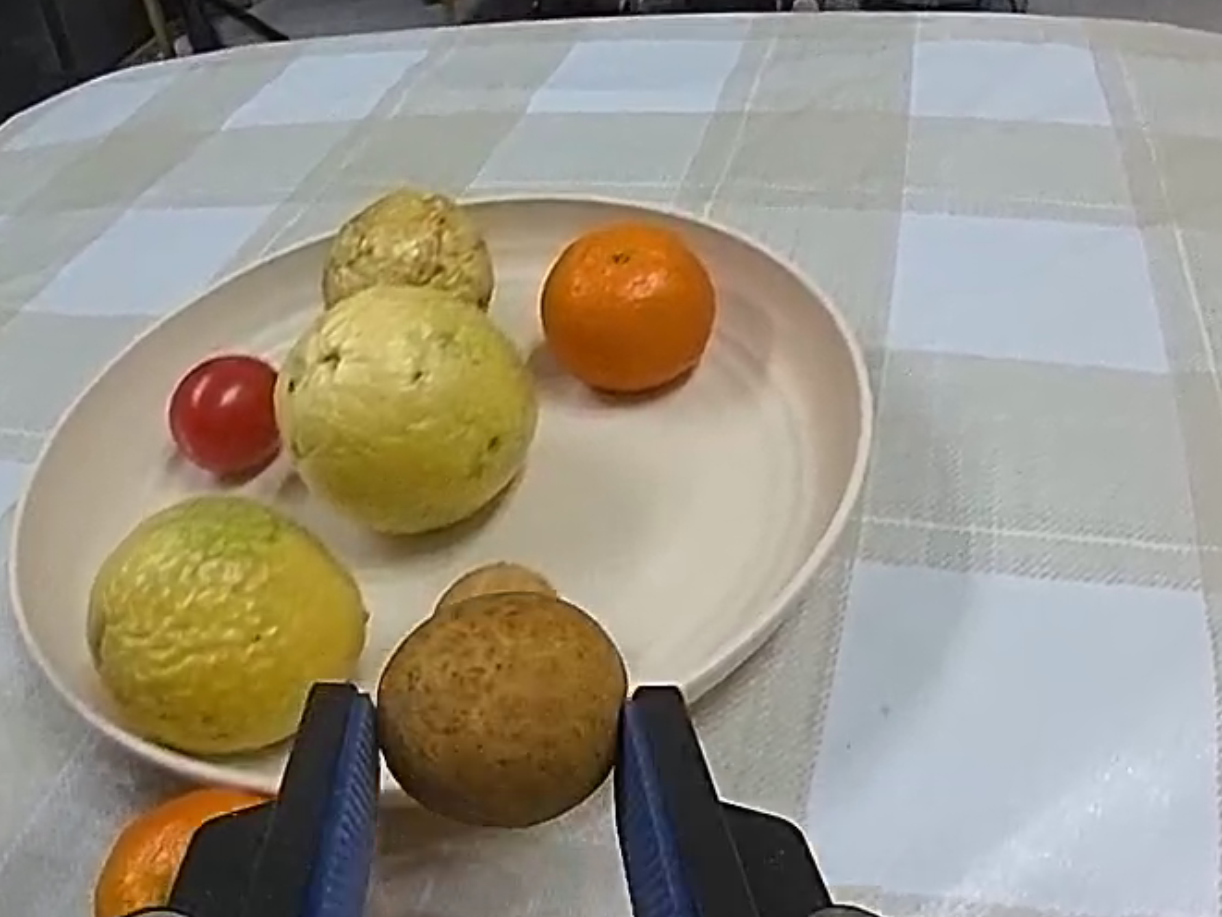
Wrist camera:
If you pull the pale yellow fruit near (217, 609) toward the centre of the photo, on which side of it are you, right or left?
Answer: right
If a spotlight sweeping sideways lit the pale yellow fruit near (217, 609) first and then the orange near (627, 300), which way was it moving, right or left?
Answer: right
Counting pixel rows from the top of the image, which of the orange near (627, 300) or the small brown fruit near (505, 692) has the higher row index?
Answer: the small brown fruit
